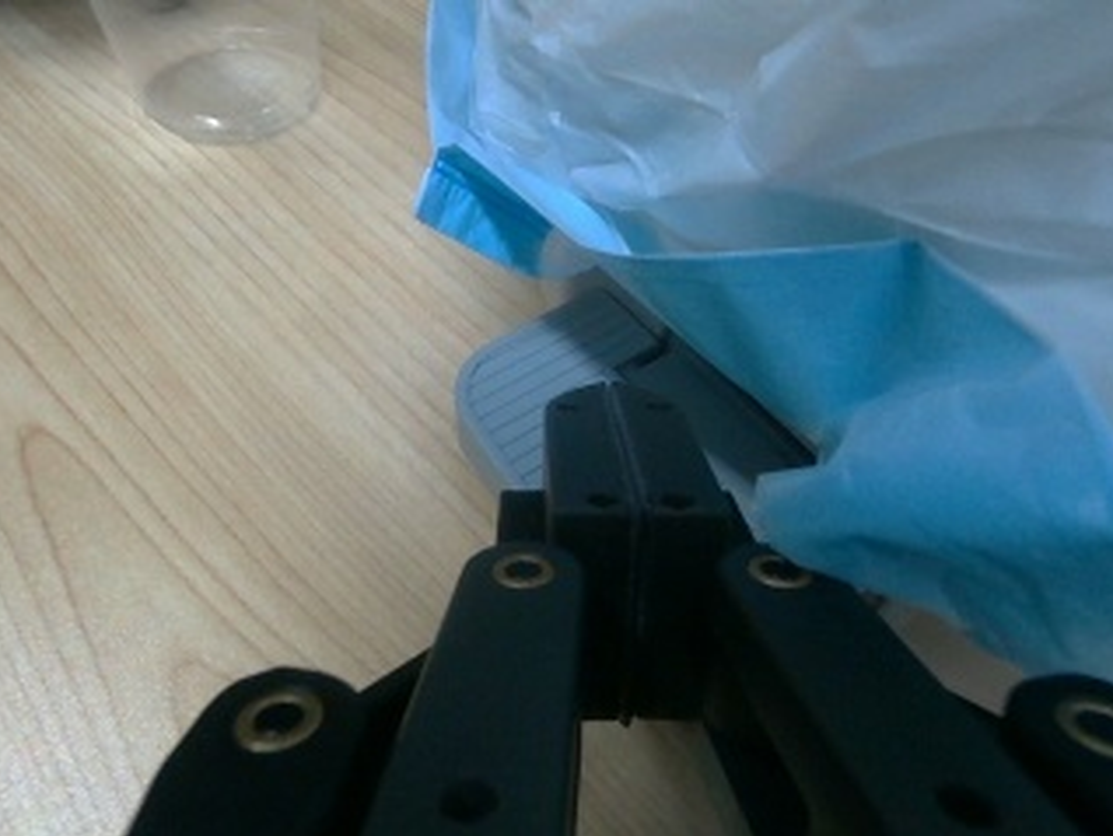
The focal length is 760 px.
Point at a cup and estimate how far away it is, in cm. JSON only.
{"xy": [218, 57], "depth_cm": 18.9}
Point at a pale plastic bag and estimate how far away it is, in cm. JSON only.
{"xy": [925, 197], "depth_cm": 6.8}
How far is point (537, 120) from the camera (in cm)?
10.7
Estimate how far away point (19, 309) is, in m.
0.164
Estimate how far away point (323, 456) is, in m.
0.146
